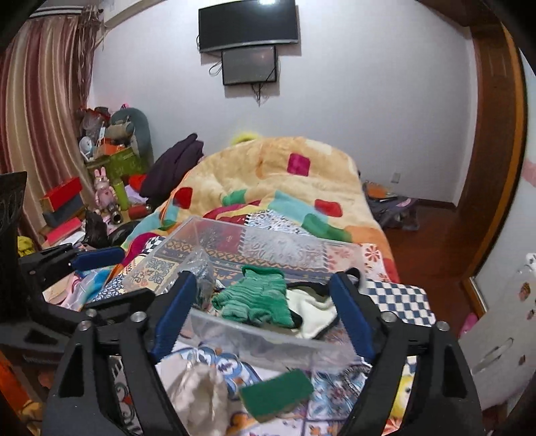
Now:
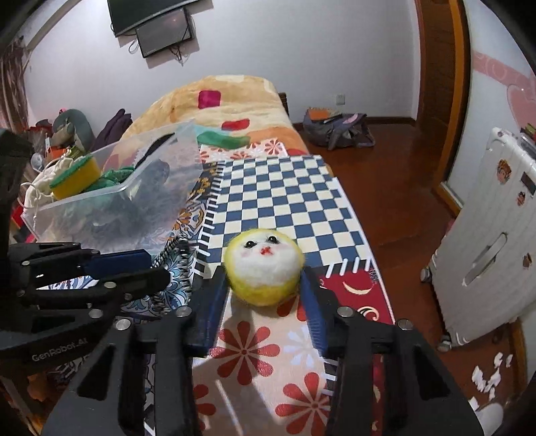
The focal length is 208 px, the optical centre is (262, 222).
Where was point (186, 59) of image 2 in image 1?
[264, 101]
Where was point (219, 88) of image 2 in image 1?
[310, 155]
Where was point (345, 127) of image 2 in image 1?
[397, 210]
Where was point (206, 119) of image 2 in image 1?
[299, 191]
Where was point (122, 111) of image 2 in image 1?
[194, 136]
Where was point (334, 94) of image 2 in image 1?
[390, 171]
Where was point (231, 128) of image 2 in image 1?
[325, 210]
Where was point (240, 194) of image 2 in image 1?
hidden
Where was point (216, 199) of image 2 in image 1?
hidden
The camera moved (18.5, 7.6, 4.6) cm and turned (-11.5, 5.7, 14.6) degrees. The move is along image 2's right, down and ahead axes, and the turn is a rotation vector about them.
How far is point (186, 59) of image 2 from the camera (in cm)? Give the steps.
Same point in image 1: (264, 101)
Lens distortion: too large to triangulate
Depth ≈ 107.6 cm
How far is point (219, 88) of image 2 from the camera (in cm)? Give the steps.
Same point in image 1: (310, 155)
Lens distortion: too large to triangulate
Depth ≈ 65.9 cm
